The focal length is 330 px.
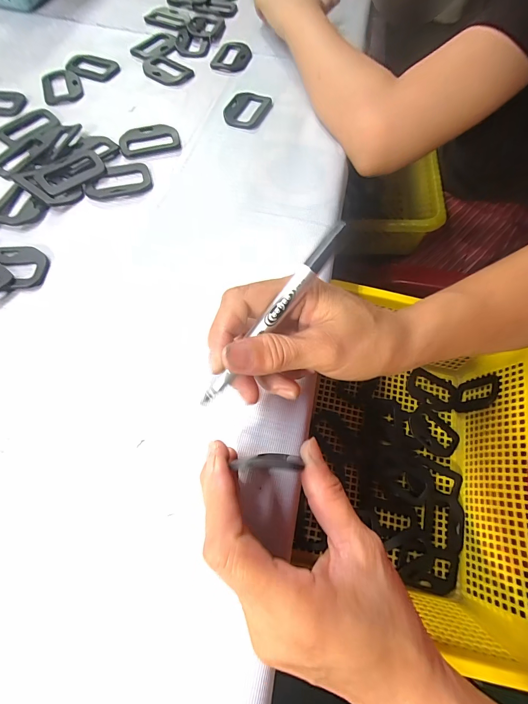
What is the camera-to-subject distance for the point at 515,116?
1.357ft

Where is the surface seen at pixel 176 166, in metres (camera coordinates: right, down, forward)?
(-0.089, -0.189, 0.333)

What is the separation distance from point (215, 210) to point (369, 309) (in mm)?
204

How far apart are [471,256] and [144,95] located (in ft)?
1.79

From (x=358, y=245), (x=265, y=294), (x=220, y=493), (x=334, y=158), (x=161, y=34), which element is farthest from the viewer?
(x=358, y=245)

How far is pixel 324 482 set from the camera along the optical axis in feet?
0.53

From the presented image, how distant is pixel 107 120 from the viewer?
1.201 feet

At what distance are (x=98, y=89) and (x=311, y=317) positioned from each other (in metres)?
0.41

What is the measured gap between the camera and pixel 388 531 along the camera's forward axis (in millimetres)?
348

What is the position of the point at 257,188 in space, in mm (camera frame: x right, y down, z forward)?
(-6, -159, 317)

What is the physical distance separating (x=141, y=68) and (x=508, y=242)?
1.983 ft

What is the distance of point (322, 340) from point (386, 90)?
11.14 inches

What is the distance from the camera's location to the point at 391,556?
344 mm

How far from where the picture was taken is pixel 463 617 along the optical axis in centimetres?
30.4

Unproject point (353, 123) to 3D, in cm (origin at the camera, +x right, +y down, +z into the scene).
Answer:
(8.7, -22.1, 31.7)

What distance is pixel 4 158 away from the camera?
1.052ft

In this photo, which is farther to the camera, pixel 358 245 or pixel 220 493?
pixel 358 245

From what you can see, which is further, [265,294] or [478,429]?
[478,429]

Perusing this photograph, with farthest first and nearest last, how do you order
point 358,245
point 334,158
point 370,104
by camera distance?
point 358,245 → point 334,158 → point 370,104

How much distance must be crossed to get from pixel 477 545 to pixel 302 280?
13.58 inches

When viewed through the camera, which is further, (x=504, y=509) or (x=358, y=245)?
(x=358, y=245)

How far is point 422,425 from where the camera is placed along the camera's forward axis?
0.40 meters

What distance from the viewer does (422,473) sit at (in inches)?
14.22
